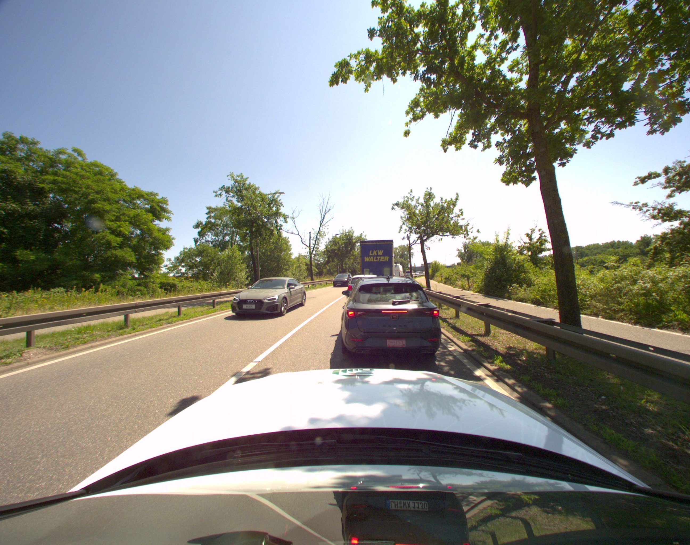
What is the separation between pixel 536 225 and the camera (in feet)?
56.7

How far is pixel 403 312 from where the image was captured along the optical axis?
398 cm

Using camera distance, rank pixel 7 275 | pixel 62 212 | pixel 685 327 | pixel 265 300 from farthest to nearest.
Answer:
1. pixel 62 212
2. pixel 7 275
3. pixel 265 300
4. pixel 685 327

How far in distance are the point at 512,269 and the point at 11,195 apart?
30042 mm

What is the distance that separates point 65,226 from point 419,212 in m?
27.5

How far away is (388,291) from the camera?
438 cm

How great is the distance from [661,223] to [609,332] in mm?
10659

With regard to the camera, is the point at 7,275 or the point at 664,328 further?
the point at 7,275

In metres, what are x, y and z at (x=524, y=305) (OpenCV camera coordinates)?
(6.38, 1.26, 9.45)

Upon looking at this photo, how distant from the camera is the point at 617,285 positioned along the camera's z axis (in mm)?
6896

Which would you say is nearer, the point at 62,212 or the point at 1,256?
the point at 1,256

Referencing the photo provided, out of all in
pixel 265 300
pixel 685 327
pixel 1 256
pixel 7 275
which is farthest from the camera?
pixel 1 256

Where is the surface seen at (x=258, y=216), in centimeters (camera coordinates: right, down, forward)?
(-524, -311, 1487)

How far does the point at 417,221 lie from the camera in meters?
14.4

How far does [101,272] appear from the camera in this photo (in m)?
17.8

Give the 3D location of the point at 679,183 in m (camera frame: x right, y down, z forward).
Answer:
(11.83, -3.09, 9.26)

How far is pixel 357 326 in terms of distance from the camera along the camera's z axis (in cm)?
398

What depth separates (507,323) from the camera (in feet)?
14.0

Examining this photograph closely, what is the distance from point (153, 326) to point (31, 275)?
689 inches

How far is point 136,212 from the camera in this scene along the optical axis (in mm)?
19795

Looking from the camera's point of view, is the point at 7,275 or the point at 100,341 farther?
the point at 7,275

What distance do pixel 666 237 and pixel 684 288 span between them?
6.70 m

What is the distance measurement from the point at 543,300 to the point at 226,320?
11.1 metres
